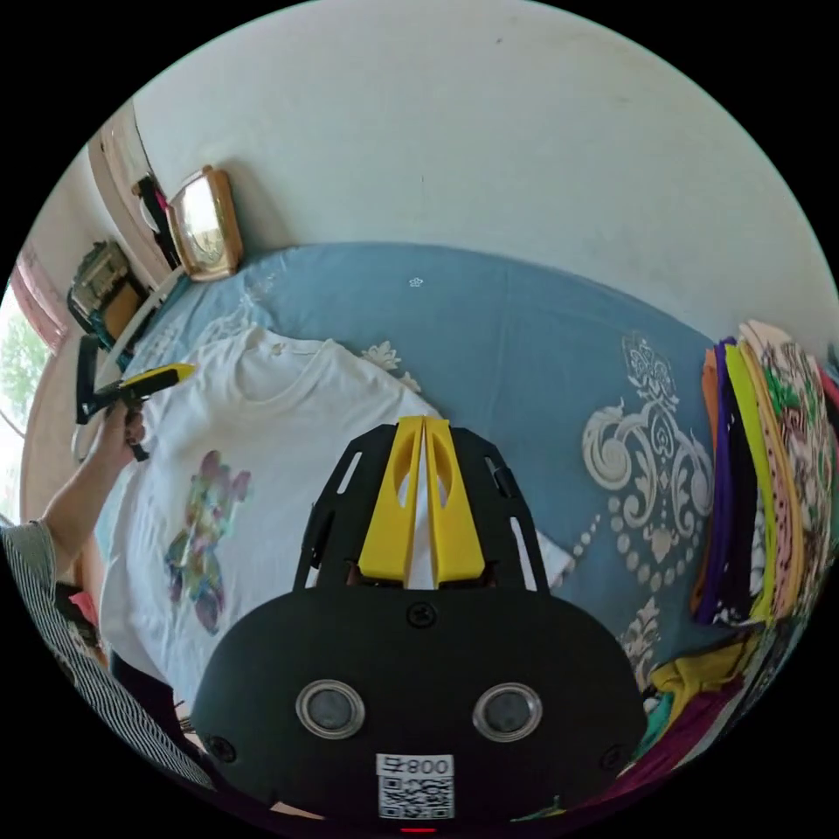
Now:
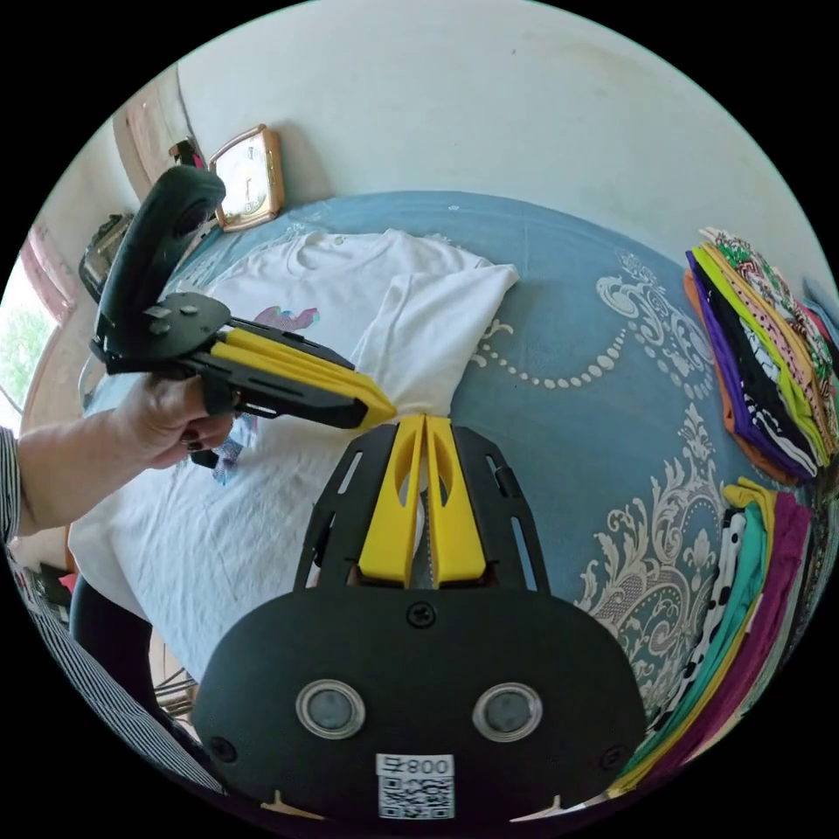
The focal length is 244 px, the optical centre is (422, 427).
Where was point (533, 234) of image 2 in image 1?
[513, 333]
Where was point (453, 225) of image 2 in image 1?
[409, 322]
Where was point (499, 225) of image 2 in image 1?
[469, 319]
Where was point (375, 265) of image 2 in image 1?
[306, 410]
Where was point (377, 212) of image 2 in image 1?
[328, 289]
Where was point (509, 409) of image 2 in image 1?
hidden
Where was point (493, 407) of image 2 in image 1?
hidden
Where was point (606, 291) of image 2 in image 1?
[594, 443]
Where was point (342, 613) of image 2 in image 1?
on the gripper
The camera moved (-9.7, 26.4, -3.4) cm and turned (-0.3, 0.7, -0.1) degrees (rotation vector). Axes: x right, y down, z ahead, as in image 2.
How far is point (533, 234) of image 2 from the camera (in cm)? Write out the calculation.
Same point in image 1: (513, 333)
Lens distortion: too large to triangulate
Estimated depth ≈ 40.5 cm
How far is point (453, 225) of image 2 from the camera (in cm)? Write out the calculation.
Same point in image 1: (409, 322)
Lens distortion: too large to triangulate
Estimated depth ≈ 43.3 cm
